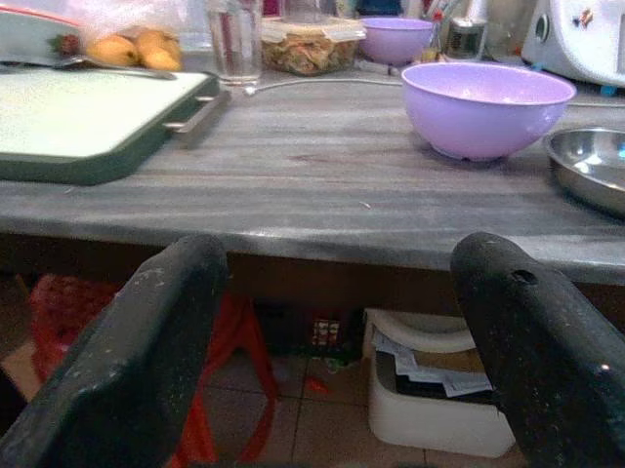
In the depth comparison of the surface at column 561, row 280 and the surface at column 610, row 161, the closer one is the surface at column 561, row 280.
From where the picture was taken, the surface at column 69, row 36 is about 485 millimetres away.
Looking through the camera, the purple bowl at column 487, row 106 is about 273 millimetres away.
